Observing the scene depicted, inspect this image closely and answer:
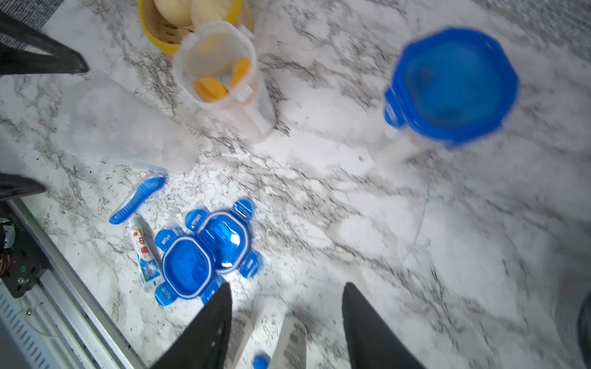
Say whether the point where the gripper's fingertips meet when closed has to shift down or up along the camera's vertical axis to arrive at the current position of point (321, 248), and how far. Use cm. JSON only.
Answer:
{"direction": "down", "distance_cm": 4.2}

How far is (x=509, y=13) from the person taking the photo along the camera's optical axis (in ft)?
0.998

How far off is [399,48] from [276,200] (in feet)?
0.954

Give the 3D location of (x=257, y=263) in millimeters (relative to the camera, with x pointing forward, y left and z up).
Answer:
(295, 44, -113)

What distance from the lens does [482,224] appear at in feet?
0.896

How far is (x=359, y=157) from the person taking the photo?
0.305 meters

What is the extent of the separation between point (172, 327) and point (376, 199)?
34.6cm

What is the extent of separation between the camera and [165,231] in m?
0.314

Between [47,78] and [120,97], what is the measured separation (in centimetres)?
37.8

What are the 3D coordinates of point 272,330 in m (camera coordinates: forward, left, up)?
(0.288, 0.021, -0.196)

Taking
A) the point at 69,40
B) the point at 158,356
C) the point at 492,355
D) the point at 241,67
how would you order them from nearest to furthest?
the point at 241,67 → the point at 492,355 → the point at 158,356 → the point at 69,40

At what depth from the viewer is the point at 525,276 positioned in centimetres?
25.9

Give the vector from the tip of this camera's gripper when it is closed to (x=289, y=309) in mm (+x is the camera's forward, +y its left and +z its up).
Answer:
(193, -1, -119)

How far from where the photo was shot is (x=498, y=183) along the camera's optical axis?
0.905ft

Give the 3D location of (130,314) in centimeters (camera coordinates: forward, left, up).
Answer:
(31.6, 24.1, -19.5)

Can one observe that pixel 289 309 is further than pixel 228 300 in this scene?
Yes

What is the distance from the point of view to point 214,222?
0.312m

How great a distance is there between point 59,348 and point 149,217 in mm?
231

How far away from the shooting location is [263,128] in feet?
0.978

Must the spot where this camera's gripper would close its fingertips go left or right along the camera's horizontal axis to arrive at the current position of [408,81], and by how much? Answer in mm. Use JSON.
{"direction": "right", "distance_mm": 97}

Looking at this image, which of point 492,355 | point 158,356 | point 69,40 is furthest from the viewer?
point 69,40

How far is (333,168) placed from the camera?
0.308 m

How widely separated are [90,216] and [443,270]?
0.547 metres

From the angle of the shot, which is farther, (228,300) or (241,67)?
(241,67)

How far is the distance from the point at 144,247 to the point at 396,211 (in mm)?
374

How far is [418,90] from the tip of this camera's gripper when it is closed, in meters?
0.176

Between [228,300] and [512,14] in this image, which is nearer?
[228,300]
